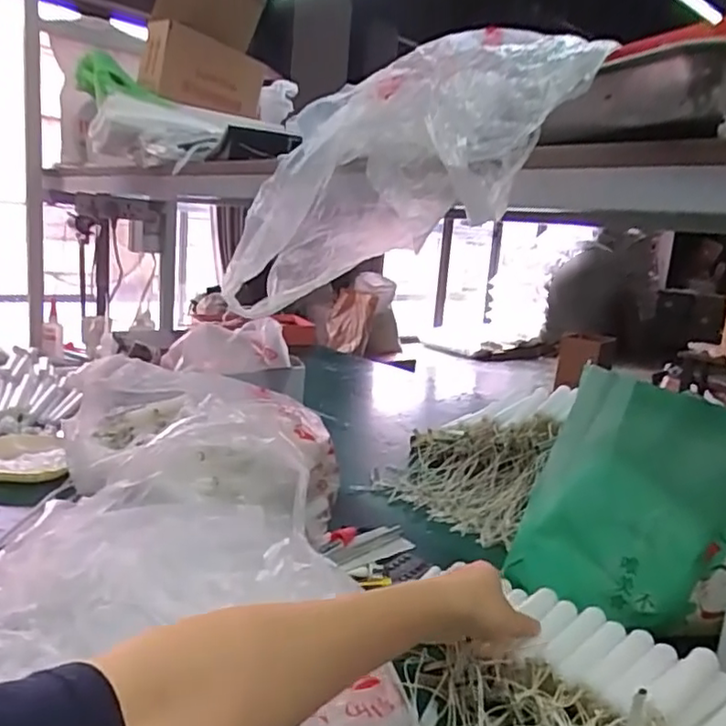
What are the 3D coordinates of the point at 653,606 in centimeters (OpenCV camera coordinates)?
(25.0, 21.0, 54.4)

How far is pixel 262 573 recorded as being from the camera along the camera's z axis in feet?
1.50

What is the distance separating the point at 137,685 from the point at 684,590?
0.45m

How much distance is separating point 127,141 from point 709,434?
939 mm

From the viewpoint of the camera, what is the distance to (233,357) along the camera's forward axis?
1.05 metres

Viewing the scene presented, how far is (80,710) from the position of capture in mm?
246

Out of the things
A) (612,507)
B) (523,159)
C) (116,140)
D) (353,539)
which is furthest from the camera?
(116,140)

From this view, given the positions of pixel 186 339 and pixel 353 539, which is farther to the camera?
pixel 186 339

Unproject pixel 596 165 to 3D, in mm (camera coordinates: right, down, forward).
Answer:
(156, -132, 423)

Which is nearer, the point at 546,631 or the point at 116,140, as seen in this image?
the point at 546,631

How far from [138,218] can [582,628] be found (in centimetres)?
156.4

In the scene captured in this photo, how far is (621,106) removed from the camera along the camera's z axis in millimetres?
413

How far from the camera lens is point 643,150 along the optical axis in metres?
0.39

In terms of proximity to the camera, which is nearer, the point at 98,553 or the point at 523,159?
the point at 523,159

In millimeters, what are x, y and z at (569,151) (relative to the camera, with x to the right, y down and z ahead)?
(140, -144, 429)

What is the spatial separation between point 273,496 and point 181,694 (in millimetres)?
316

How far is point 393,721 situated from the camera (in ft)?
1.44

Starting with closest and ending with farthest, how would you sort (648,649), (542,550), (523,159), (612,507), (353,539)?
(523,159), (648,649), (612,507), (542,550), (353,539)

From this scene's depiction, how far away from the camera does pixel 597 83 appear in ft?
1.29

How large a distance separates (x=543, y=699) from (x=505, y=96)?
1.376 feet

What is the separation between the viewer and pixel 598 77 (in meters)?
0.39

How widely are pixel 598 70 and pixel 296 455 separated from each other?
37.1cm

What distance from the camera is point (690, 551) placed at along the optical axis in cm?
52.2
